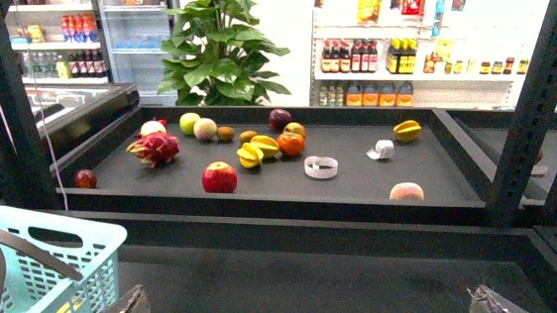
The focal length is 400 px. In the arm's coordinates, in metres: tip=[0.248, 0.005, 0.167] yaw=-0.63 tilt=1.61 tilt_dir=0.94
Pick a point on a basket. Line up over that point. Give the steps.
Basket: at (45, 305)
Spot straight below the gripper: below the image
Offset right in the image ~ -0.269 m
Offset up in the image ~ 0.264 m
Image right, in the arm's axes = (cos(yaw), sin(yaw)) = (cos(-0.63), sin(-0.63)) = (0.808, -0.589)
Image up, in the arm's axes = (-sin(yaw), cos(yaw)) = (0.589, 0.808)
Move = offset right * image right + offset up * image up = -0.269 * (0.808, -0.589) + 0.264 * (0.589, 0.808) = (-0.062, 0.372) m
New position = tip + move = (0.248, 0.005) + (-0.062, 0.372) = (0.186, 0.377) m
Length of the move = sqrt((-0.062)**2 + 0.372**2) = 0.377 m
Lined up to begin with (within 0.02 m)? 0.377 >= 0.02, so no
